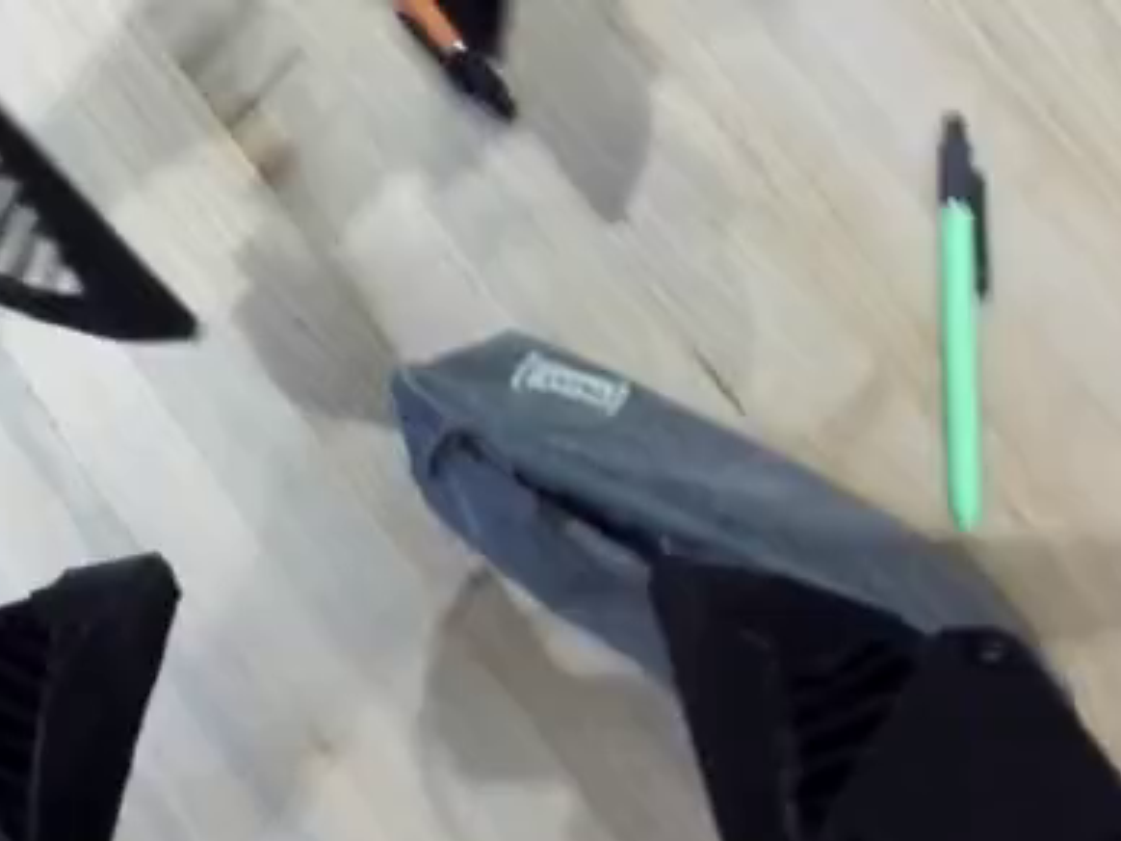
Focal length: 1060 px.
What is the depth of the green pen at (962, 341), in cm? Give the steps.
True span ≈ 14.4 cm
Endpoints: (962, 117), (962, 530)
Span in the image = 530 - 117 = 413 px
Distance from the camera = focal length × true span / span in the image = 1060 × 14.4 / 413 = 37.0 cm
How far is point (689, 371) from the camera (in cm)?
39.4
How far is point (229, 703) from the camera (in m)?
0.441
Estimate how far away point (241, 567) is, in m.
0.440
